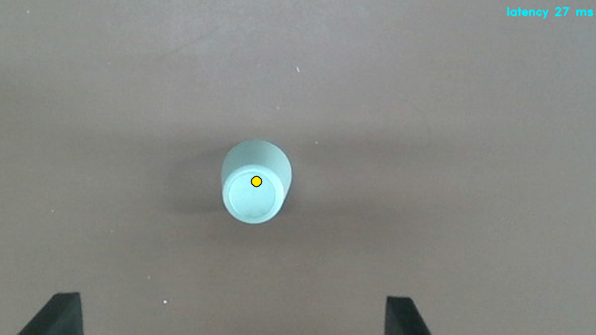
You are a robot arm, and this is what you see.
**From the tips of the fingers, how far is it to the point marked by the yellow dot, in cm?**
My estimate: 30.6 cm.

